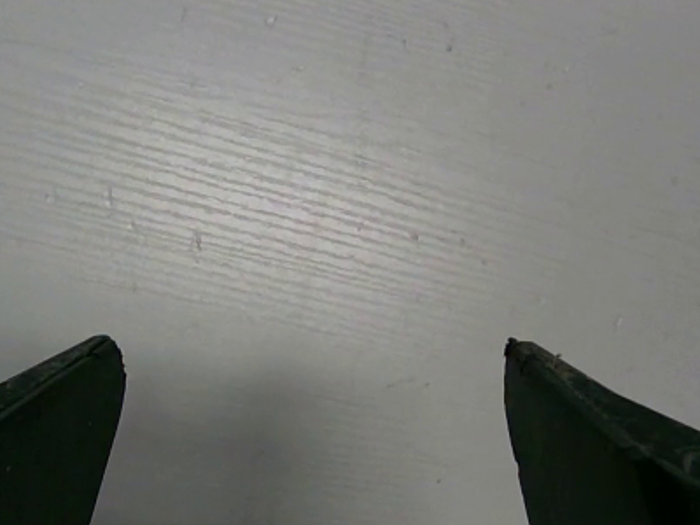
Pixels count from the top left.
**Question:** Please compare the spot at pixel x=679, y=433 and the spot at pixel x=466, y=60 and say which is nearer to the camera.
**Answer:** spot at pixel x=679, y=433

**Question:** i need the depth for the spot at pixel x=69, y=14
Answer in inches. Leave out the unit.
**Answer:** 8.9

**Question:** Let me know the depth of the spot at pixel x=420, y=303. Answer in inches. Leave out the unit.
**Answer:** 10.0

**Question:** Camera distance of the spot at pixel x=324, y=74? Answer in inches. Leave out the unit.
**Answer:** 9.7

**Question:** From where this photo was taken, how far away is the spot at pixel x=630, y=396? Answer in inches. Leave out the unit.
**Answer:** 10.7

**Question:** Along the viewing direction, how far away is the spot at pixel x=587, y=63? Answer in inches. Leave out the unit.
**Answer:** 10.8

